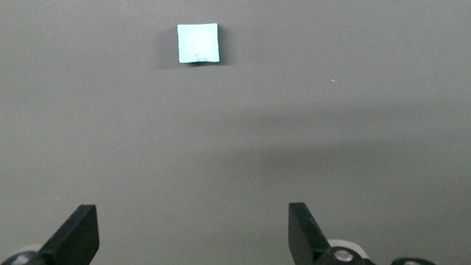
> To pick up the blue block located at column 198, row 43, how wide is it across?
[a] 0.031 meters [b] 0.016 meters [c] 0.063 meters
c
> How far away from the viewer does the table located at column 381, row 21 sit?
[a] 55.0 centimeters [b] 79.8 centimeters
a
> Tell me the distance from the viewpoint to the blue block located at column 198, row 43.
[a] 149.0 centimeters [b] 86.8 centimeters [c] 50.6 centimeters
c
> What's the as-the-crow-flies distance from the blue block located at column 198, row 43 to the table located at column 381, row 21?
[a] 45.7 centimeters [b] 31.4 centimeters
b
